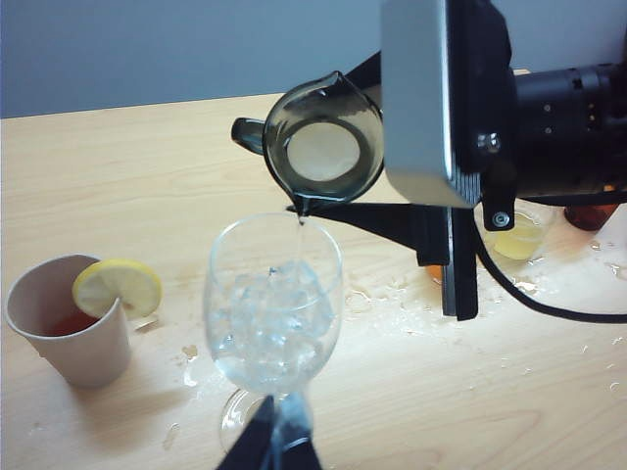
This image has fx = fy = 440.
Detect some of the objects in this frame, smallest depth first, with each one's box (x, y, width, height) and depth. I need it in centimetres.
- ice cube: [211, 333, 28, 26], 23.9 cm
- ice cube: [245, 360, 44, 34], 24.3 cm
- lemon slice: [72, 258, 90, 60], 31.6 cm
- white paper cup: [4, 255, 126, 133], 33.9 cm
- glass with yellow liquid: [492, 200, 63, 60], 51.9 cm

